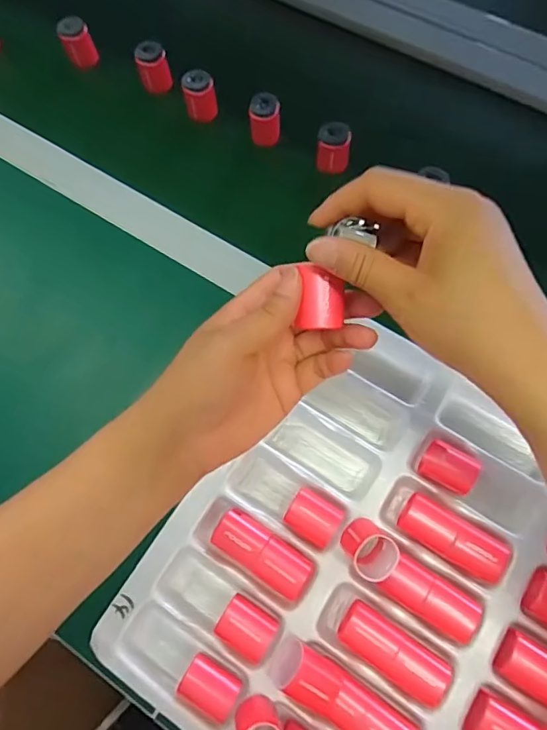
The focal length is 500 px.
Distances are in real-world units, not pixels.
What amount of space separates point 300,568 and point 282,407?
123mm

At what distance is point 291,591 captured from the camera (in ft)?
1.126

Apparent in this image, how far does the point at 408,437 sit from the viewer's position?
38.6 cm

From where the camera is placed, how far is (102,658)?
0.343 meters

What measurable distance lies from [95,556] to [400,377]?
0.269m

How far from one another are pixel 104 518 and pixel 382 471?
0.202 m

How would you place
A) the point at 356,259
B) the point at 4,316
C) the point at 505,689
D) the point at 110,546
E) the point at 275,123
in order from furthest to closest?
the point at 4,316 > the point at 275,123 > the point at 505,689 > the point at 110,546 > the point at 356,259

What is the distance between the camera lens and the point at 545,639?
33.4 cm

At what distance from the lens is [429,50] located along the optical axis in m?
0.698

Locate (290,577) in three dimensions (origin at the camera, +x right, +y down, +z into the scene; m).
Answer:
(0.012, 0.148, 0.345)

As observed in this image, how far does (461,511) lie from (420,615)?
7.7 cm

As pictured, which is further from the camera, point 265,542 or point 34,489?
point 265,542

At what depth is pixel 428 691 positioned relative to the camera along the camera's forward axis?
1.050 feet

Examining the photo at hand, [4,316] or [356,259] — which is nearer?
[356,259]

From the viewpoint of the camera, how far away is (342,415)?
413 mm

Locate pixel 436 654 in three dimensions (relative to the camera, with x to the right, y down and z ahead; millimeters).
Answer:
(109, 194, 332)

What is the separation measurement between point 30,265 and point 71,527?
48.6 centimetres

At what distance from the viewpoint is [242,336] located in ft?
0.871

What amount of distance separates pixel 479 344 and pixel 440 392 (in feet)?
0.571

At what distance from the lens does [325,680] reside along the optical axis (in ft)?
1.051

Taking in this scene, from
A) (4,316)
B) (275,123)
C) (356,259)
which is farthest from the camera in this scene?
(4,316)

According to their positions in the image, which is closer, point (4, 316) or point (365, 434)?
point (365, 434)

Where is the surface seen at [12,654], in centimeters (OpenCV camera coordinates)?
(-14.6, 16.1, 27.7)
